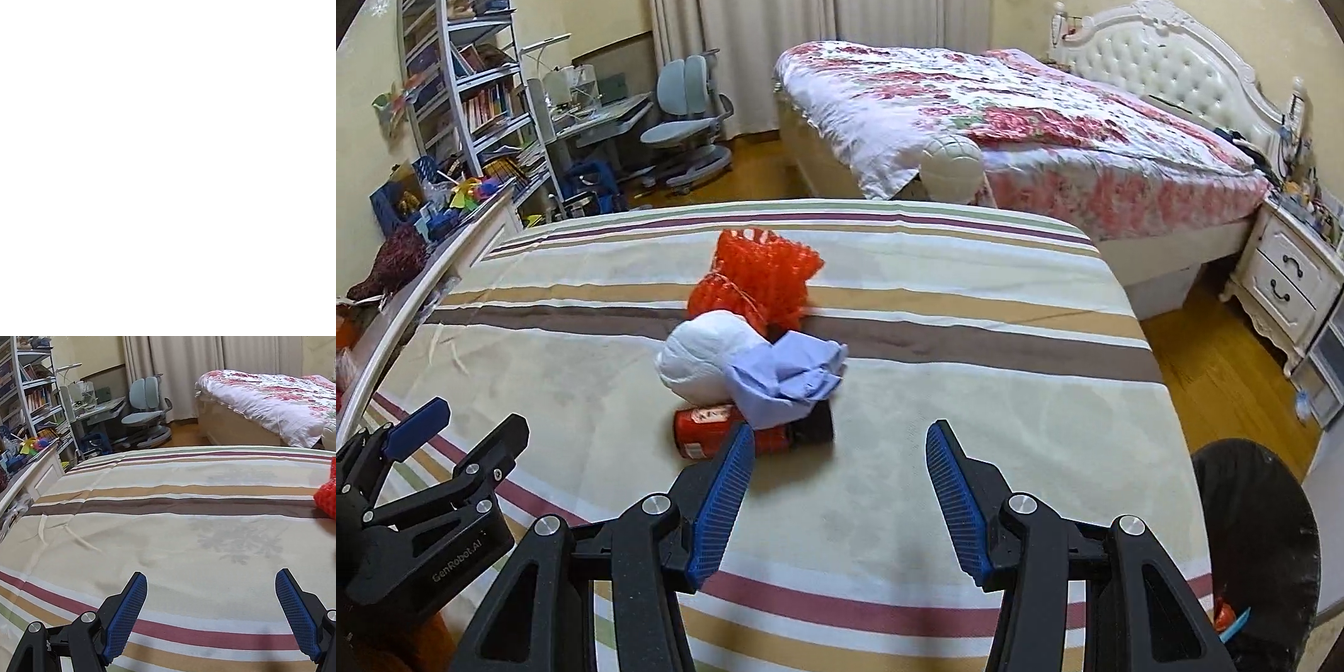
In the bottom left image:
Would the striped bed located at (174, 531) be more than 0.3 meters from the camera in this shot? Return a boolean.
False
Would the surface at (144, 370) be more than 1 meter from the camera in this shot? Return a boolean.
True
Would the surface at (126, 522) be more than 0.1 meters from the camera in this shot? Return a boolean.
True
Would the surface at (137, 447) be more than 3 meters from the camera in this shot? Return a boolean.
False
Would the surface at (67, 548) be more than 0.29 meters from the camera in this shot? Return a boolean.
False
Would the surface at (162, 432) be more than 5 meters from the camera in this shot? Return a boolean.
False
